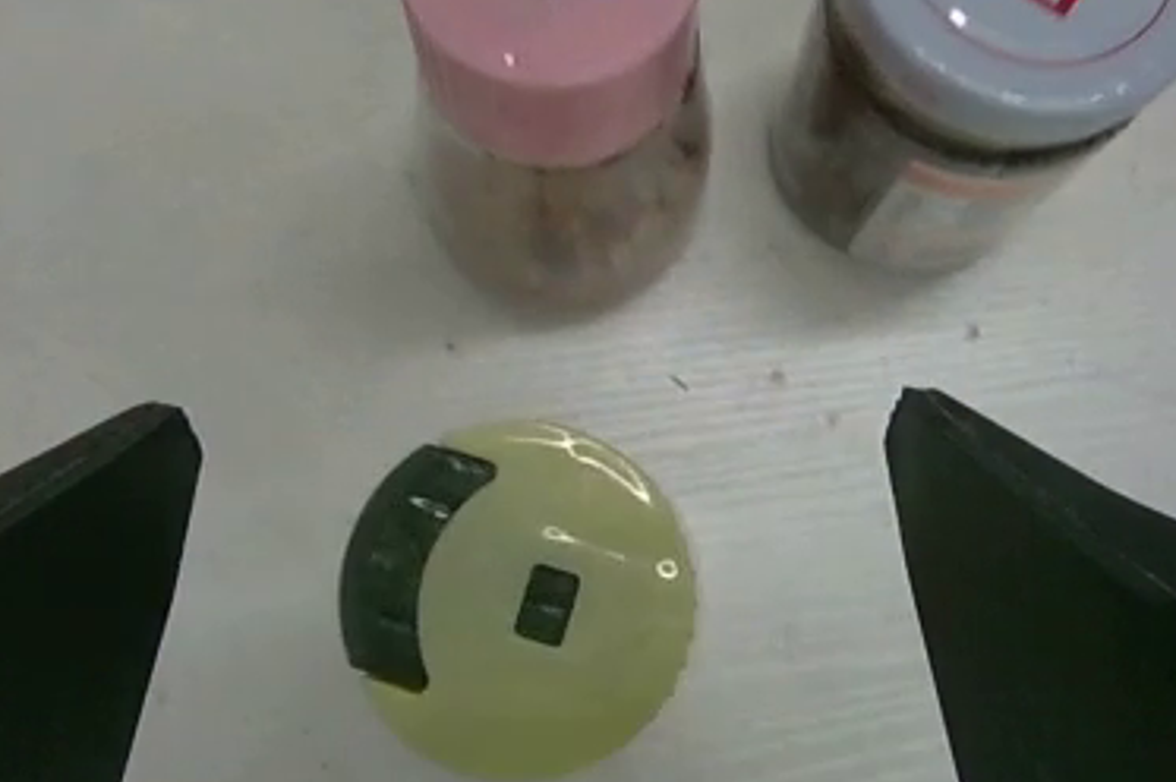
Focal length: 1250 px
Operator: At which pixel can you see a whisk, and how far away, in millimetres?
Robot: not found
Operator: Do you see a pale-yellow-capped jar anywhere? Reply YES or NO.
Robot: YES
